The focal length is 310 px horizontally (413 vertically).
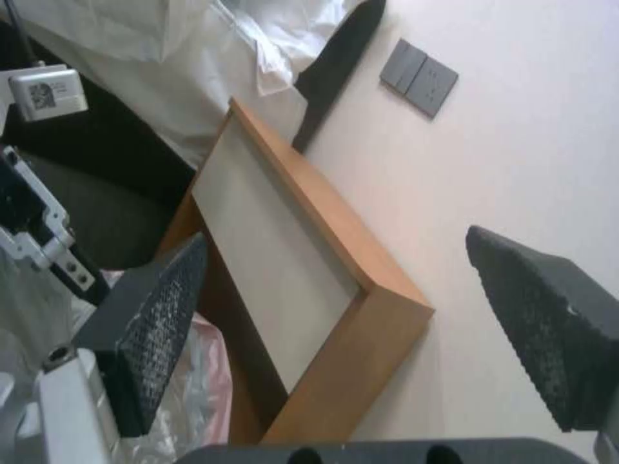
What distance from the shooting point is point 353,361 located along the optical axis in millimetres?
465

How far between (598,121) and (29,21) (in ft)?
2.865

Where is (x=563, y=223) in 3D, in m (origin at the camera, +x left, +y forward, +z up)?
(-0.440, 0.537, 0.010)

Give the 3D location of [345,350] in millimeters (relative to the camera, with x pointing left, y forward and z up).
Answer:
(-47, 420, -120)

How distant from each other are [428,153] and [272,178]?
1.251ft

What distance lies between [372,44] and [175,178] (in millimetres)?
554

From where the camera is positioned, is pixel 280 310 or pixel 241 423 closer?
pixel 280 310

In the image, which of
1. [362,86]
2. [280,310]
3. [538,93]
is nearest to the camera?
[280,310]

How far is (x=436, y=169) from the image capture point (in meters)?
0.675

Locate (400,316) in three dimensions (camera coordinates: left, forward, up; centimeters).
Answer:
(-14.5, 50.0, -10.2)

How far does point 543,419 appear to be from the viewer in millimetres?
517

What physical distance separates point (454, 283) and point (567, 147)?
0.866ft

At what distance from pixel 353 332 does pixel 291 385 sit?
97 millimetres

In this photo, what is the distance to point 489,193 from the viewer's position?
2.004 ft

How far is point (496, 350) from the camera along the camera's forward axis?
56.9 cm

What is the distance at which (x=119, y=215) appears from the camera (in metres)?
0.629

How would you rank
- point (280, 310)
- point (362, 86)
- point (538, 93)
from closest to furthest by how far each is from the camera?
point (280, 310) → point (538, 93) → point (362, 86)

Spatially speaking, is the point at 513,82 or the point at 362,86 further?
the point at 362,86

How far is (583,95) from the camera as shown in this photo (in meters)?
0.552

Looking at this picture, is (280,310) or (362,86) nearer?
(280,310)

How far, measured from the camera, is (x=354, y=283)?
1.285ft

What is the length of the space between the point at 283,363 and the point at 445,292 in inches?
14.71

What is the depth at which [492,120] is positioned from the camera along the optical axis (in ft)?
2.055
